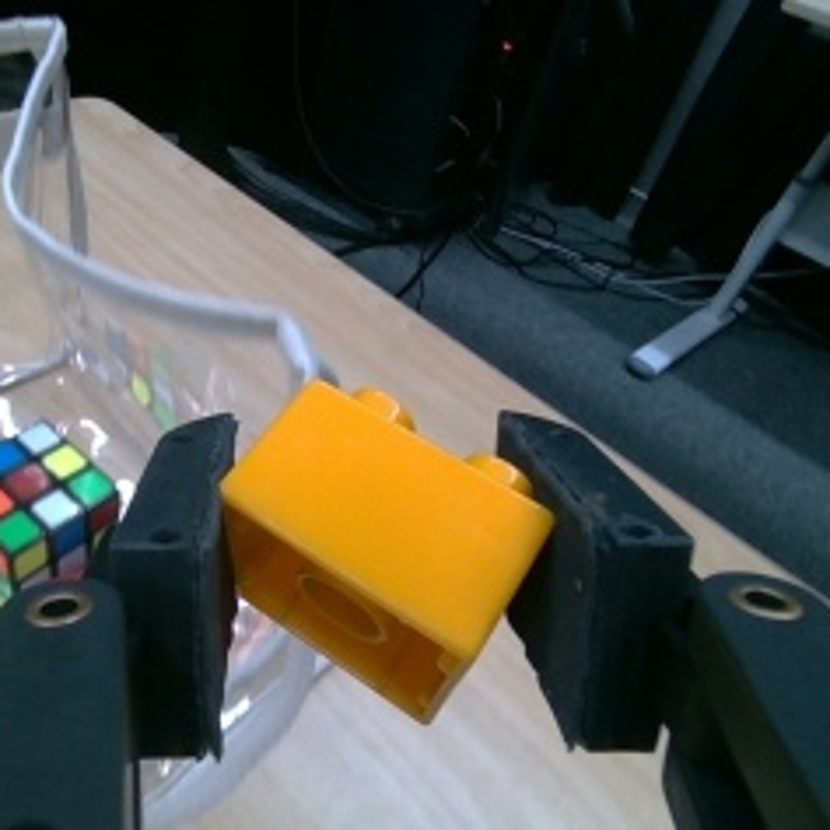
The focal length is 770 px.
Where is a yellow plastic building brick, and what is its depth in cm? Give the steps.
Position in the image: (390, 534)
Edges: (253, 444), (499, 618)
Apparent size = √((499 − 253)² + (618 − 444)²) = 301 px
Physical size ≈ 3.2 cm
Depth = focal length × physical size / apparent size = 770 × 3.2 / 301 = 8.2 cm
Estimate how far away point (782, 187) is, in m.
1.796
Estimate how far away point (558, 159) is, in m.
2.168
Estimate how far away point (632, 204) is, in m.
2.155
